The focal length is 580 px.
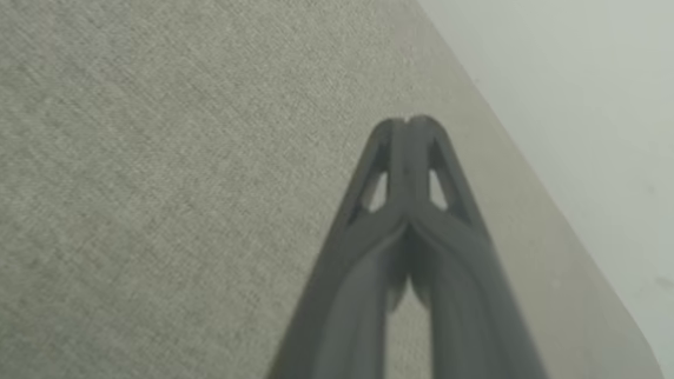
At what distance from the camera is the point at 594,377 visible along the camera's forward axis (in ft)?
1.448

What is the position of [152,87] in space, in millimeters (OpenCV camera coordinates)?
(-64, -36, 208)

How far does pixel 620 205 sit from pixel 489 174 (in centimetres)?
47.0

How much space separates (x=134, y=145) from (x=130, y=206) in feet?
0.066

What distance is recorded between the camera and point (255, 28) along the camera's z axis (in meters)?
0.255

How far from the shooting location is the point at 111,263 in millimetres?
186

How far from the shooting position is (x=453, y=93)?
1.316 ft

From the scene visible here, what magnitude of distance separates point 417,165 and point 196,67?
15.5 centimetres

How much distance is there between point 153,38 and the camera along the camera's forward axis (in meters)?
0.213

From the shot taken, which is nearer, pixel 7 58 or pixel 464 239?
pixel 464 239

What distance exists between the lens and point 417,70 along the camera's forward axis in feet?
1.209

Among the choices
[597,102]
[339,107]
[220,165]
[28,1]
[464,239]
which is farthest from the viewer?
[597,102]

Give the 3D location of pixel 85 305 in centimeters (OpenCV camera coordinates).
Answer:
(-6.9, 3.1, 17.8)

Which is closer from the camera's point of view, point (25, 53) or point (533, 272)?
point (25, 53)

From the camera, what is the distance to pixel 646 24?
1.898 feet

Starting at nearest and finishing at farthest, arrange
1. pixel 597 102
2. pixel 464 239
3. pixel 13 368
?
pixel 464 239 < pixel 13 368 < pixel 597 102

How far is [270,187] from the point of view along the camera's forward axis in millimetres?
238

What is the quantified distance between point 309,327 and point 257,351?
0.504 ft

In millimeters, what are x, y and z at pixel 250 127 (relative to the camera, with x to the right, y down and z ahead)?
(-34, -25, 237)

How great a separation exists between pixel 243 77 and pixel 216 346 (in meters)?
0.103

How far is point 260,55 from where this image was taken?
254mm

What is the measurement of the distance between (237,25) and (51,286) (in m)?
0.126
